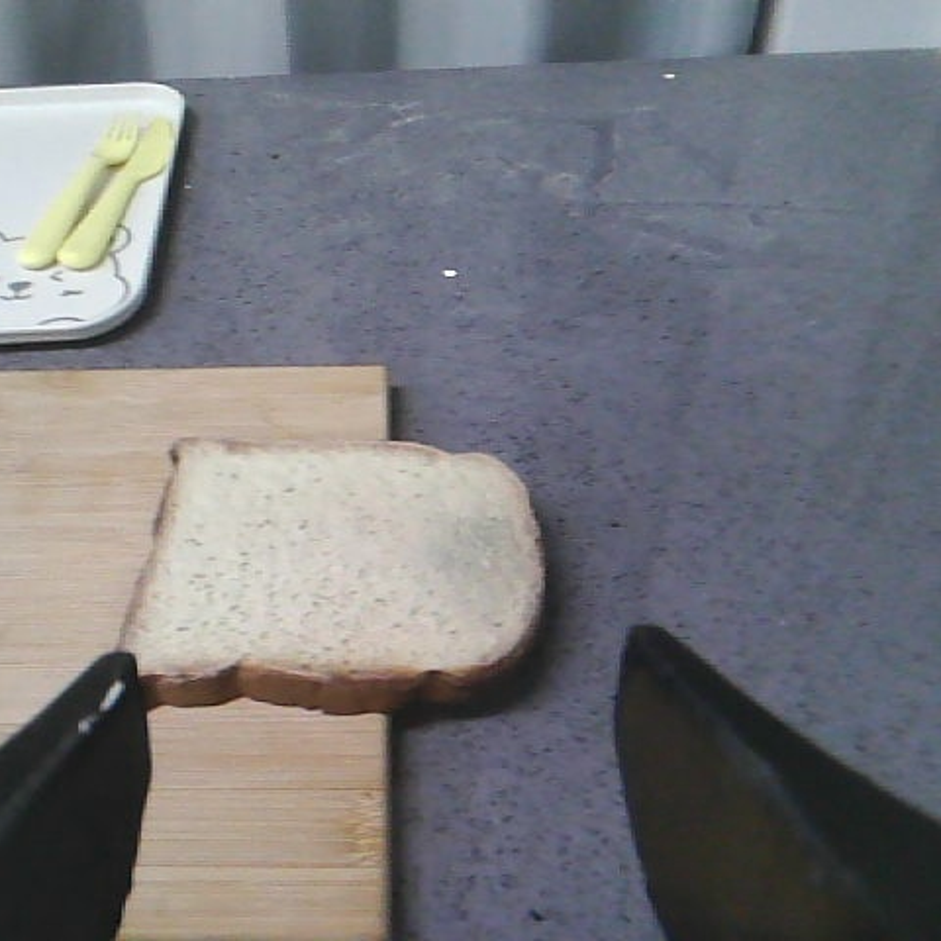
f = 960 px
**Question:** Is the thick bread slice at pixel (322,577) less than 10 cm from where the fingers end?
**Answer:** no

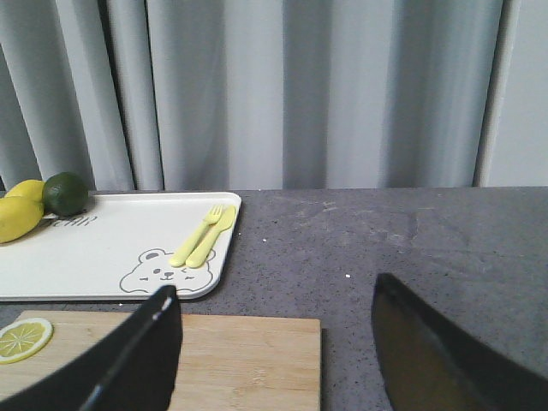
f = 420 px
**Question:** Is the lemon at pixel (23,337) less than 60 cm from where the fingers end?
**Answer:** yes

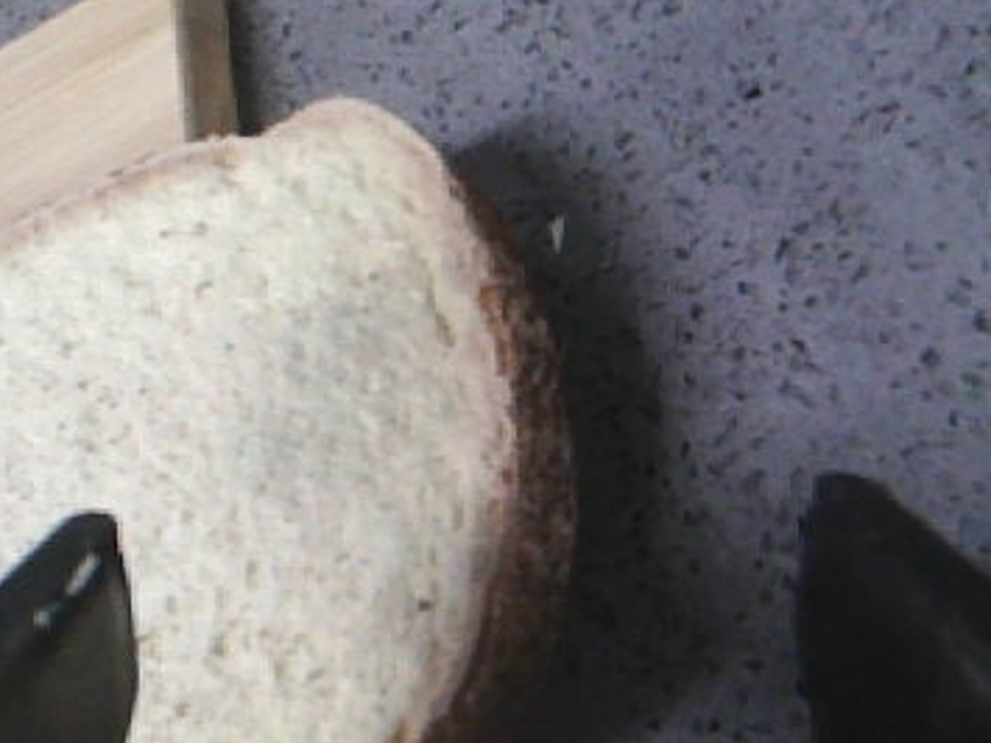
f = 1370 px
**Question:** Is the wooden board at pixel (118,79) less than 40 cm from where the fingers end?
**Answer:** yes

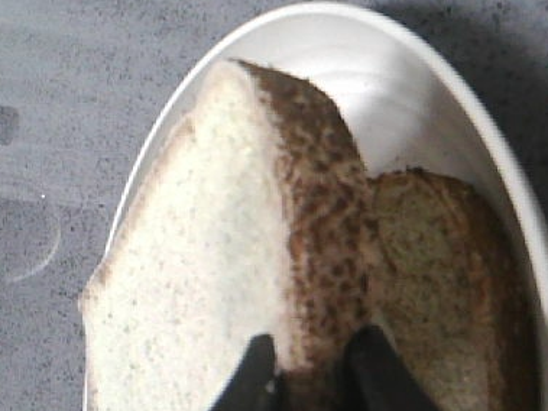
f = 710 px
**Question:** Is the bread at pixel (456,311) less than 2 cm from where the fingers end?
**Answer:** no

